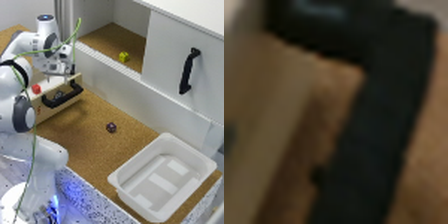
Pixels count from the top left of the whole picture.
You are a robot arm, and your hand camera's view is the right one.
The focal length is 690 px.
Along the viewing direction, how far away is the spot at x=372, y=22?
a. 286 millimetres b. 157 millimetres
a
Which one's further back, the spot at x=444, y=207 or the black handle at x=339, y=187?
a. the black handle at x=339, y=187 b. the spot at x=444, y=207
b
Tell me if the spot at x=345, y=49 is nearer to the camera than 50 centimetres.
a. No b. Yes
b
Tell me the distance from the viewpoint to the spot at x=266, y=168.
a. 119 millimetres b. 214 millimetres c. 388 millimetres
c
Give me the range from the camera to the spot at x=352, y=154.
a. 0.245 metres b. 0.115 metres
a
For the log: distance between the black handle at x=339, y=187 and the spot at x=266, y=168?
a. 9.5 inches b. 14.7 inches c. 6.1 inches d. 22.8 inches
c
